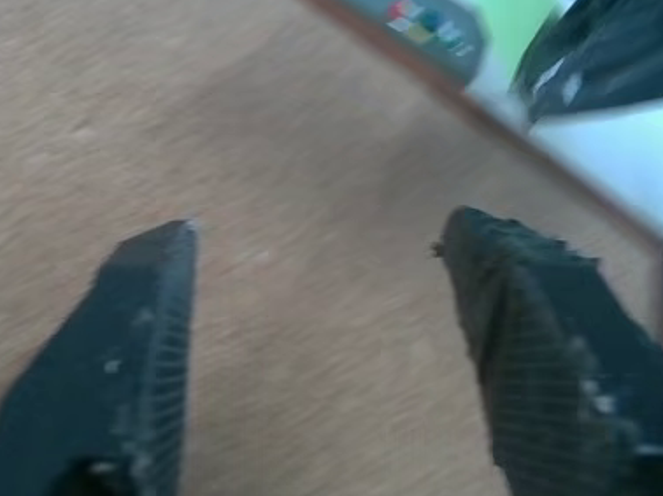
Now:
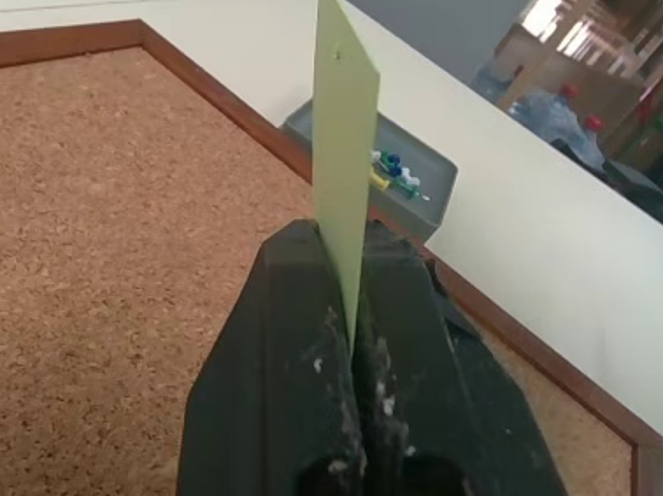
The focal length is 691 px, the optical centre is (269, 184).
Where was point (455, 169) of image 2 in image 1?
[490, 26]
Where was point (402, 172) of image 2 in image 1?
[440, 29]
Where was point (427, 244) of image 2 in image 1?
[464, 92]
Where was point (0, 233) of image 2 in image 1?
[100, 80]
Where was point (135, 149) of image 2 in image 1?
[199, 10]
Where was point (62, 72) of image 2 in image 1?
out of view
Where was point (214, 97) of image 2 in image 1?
out of view
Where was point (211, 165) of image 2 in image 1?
[267, 23]
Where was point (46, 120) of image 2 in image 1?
out of view
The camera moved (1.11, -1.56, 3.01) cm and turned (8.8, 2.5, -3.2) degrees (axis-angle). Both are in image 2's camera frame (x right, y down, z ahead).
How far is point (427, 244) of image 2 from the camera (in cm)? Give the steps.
Match in image 1: (464, 92)
Lens distortion: small
With the camera's turn undone = (464, 92) rotated by (-8.8, -2.5, 3.2) degrees = (432, 209)
Shift in y = 209 − 244 = -35 px
Pixels from centre = 209 − 184 = 25 px
Depth = (focal length × move down − pixels from centre × move ahead) / shift = (691 × (-1.56) − 25 × 3.01) / (-35) = (-1077.96 − 75.25) / (-35) = -1153.21 / (-35) = 32.9 cm
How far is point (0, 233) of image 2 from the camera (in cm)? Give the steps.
Match in image 1: (100, 80)
Lens distortion: small
With the camera's turn undone = (100, 80) rotated by (-8.8, -2.5, 3.2) degrees = (73, 176)
Shift in x = 73 − 0 = 73 px
Pixels from centre = 73 − 269 = -196 px
Depth = (focal length × move right − pixels from centre × move ahead) / shift = (691 × 1.11 − (-196) × 3.01) / 73 = (767.01 − (-589.96)) / 73 = 1356.97 / 73 = 18.6 cm
